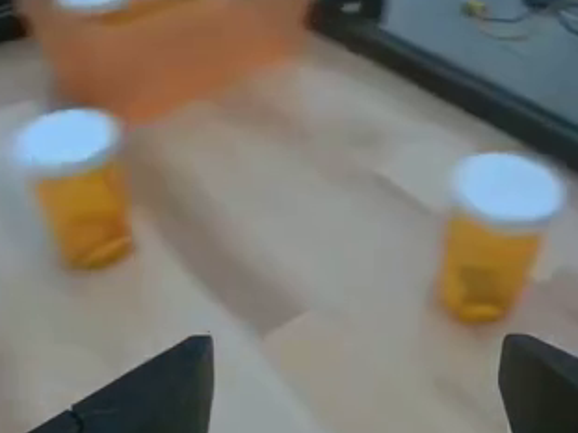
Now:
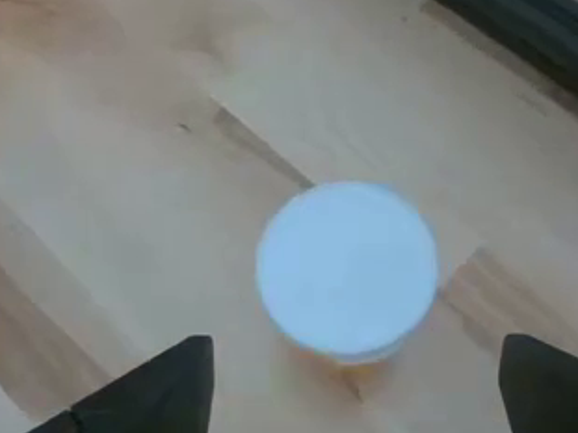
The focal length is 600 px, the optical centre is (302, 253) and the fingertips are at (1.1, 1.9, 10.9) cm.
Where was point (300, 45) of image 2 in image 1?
[431, 151]
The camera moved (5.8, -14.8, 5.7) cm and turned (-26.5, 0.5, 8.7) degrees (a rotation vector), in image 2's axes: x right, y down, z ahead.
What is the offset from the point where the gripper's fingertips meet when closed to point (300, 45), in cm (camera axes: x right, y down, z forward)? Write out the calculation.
Match in image 1: (431, 151)
Lens distortion: small
With the camera's turn undone = (431, 151) rotated by (26.5, -0.5, -8.7) degrees = (409, -208)
Parallax in y = -208 - 45 = -253 px
Pixels from centre = -208 - 253 = -461 px
Depth = (focal length · move down - pixels from centre · move ahead) / parallax = (600 · (-14.8) - (-461) · 5.7) / (-253) = (-8880 - (-2627.7)) / (-253) = -6252.3 / (-253) = 24.7 cm
Right of the camera = (x - centre x) · depth / focal length = (300 - 302) · 24.7 / 600 = -0.1 cm
Down from the camera = (y - centre y) · depth / focal length = (45 - 253) · 24.7 / 600 = -8.6 cm
Offset = (right, down, depth) - fingertips = (-0.1, -8.6, 24.7) - (1.1, 1.9, 10.9) = (-1.2, -10.5, 13.8) cm
Between the fingers? no
